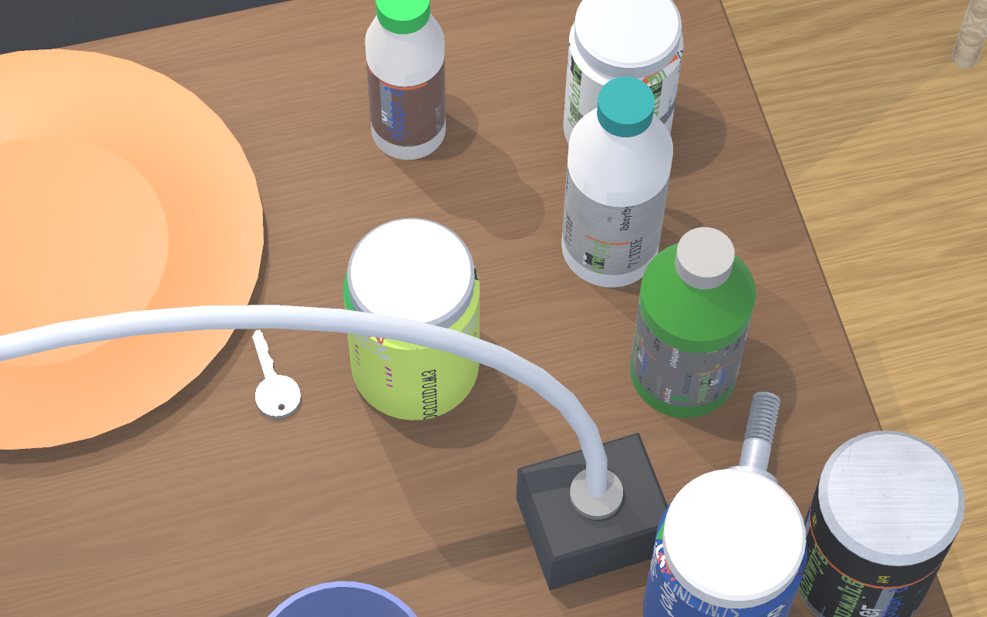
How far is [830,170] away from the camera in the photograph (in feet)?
7.561

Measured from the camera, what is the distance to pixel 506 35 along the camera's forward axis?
138.5cm

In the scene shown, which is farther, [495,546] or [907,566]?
[495,546]

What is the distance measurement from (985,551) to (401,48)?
3.518 feet

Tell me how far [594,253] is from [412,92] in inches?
5.47

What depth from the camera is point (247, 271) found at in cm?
128.9

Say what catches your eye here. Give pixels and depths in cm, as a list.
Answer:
- jar (727, 550): 109.9 cm

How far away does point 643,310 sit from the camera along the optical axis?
3.919 ft

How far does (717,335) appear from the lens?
117.8 cm

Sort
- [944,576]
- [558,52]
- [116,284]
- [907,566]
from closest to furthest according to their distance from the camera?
[907,566] → [116,284] → [558,52] → [944,576]

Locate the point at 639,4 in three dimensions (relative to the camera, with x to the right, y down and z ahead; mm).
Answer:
(82, -172, 1257)

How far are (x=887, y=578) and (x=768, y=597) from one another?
0.071m

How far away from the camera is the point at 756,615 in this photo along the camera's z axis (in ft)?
3.621

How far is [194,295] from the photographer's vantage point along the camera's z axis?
4.215ft

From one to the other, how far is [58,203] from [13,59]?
0.102 meters

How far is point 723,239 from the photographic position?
1.160 m

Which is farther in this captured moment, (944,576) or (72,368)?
(944,576)

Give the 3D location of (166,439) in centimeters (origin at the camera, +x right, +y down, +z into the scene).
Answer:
(-18.4, 7.4, 125.3)
